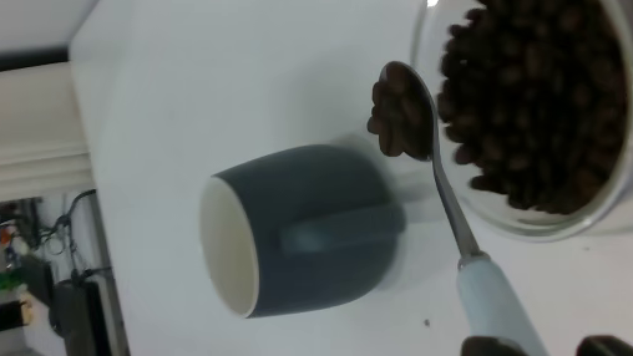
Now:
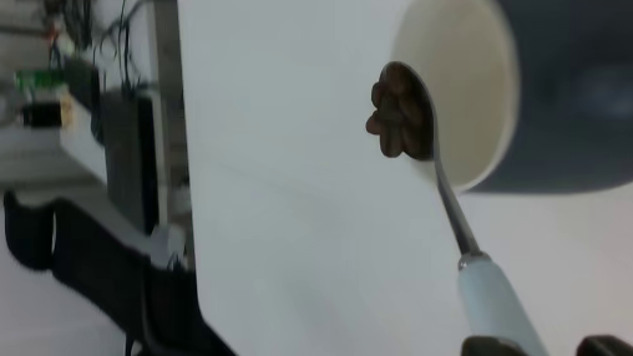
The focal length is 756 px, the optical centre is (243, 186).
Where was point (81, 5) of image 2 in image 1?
[28, 209]
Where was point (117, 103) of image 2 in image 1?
[69, 293]
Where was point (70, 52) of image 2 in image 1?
[24, 253]
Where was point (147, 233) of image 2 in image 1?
out of view
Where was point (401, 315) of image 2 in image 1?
out of view
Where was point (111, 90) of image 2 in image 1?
[63, 281]
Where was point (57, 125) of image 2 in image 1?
[20, 324]
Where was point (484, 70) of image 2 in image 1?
[240, 237]
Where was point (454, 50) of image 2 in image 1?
[227, 226]
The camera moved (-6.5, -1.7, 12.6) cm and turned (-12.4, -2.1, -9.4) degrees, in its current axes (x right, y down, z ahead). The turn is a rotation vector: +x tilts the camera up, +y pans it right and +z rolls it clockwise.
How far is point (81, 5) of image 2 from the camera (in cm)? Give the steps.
Same point in image 1: (28, 209)
Lens distortion: small
With the camera's turn undone = (28, 209) rotated by (12.4, 2.1, 9.4) degrees = (66, 11)
Disparity in x = 66 - 81 = -15 px
Pixels from centre = 66 - 243 = -177 px
Depth = (focal length · move right - pixels from centre · move ahead) / disparity = (756 · (-6.5) - (-177) · 12.6) / (-15) = (-4914 - (-2230.2)) / (-15) = -2683.8 / (-15) = 178.9 cm
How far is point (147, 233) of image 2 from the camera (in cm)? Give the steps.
Same point in image 1: out of view, so can't triangulate
Depth by eye ≈ 135.0 cm
